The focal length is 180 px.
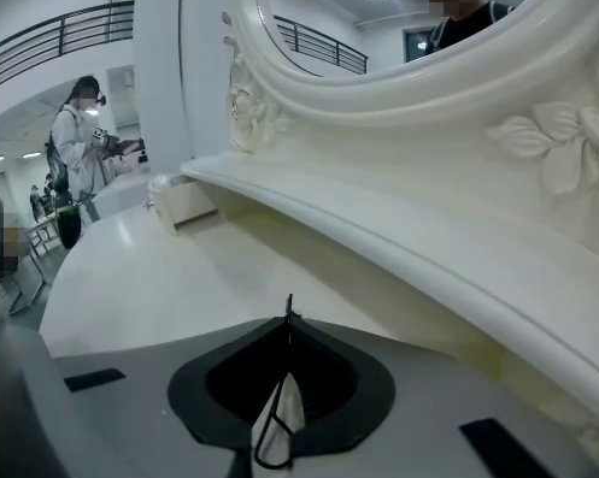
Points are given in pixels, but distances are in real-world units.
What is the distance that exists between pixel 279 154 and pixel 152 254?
249 mm

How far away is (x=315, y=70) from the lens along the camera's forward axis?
190mm

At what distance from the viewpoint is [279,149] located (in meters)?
0.27

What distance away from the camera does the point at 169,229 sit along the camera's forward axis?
261 millimetres

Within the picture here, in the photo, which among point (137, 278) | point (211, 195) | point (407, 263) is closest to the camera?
point (407, 263)

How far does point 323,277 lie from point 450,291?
13.4 cm

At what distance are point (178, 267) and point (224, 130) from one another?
470 millimetres

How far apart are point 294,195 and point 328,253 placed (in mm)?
106

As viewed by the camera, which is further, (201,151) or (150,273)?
(201,151)

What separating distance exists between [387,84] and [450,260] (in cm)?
15.5

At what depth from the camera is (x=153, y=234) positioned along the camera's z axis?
27.3cm

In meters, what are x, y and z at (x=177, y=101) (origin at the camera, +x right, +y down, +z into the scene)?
(-0.642, -0.718, 0.698)

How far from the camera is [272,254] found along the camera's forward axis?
21.9cm

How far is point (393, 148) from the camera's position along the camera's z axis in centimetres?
14.5

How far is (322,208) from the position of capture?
108 millimetres

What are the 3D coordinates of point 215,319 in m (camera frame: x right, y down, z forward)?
(-0.073, 0.071, 0.144)

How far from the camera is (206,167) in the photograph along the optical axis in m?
0.26

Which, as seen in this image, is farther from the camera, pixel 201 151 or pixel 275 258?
pixel 201 151

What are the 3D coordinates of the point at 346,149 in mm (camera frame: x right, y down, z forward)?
(52, -97, 183)

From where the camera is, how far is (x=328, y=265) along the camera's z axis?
0.652 ft

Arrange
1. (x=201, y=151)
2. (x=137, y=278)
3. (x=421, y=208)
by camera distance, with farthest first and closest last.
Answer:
1. (x=201, y=151)
2. (x=137, y=278)
3. (x=421, y=208)

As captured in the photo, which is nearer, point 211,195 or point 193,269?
point 193,269
